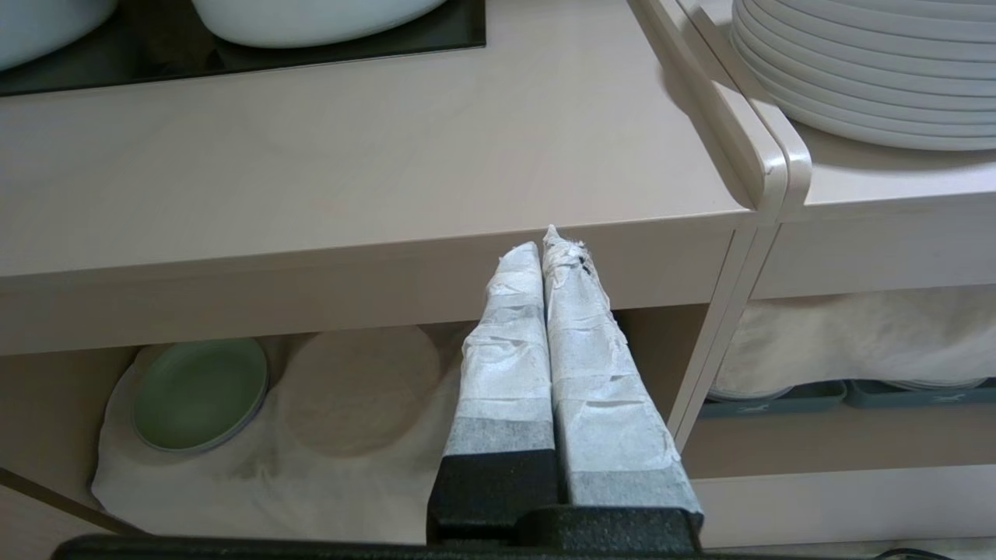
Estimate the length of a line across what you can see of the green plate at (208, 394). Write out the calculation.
Physical span ≈ 19.7 cm
Opposite edges: (134, 400), (267, 391)
Span in the image = sqrt((267 - 134)^2 + (400 - 391)^2) = 133 px
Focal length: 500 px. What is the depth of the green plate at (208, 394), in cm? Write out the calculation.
Depth = focal length * physical span / span in the image = 500 * 19.7 / 133 = 74.1 cm
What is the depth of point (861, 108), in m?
0.288
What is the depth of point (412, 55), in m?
0.450
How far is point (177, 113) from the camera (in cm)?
42.3
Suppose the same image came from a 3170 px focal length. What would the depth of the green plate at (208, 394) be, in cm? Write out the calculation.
Depth = focal length * physical span / span in the image = 3170 * 19.7 / 133 = 469.5 cm
